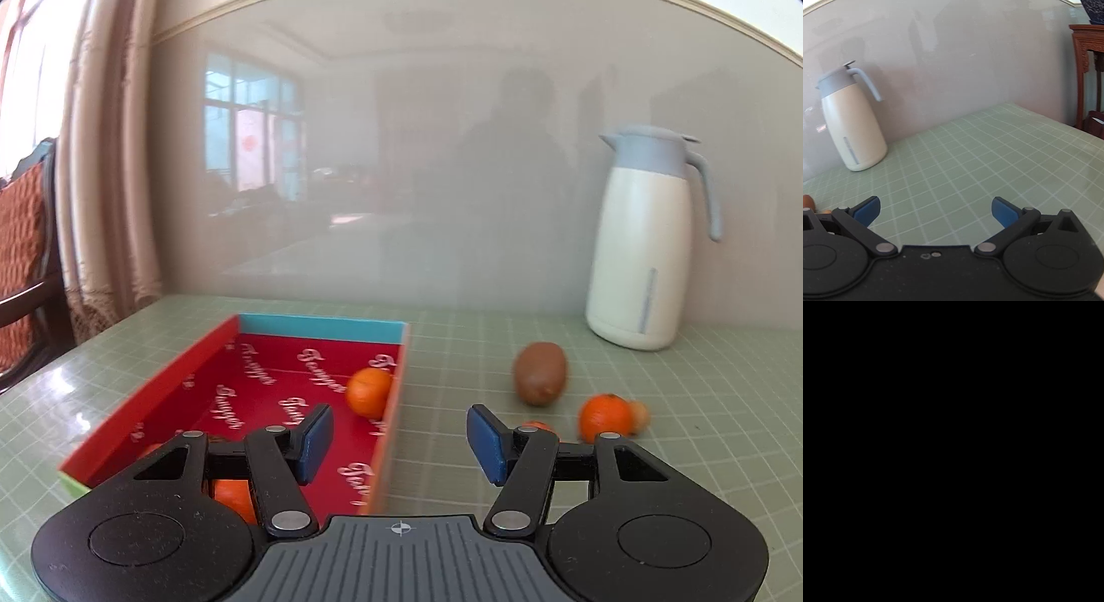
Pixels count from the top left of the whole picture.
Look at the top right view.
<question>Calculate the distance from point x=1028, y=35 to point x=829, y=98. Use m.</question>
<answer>~0.73 meters</answer>
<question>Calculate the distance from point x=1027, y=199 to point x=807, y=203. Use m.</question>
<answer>~0.40 meters</answer>
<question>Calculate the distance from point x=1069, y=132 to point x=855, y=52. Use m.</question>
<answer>~0.59 meters</answer>
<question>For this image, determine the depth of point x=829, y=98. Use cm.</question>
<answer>~30 centimeters</answer>
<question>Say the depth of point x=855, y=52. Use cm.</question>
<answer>~37 centimeters</answer>
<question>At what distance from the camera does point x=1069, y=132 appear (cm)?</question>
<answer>~34 centimeters</answer>
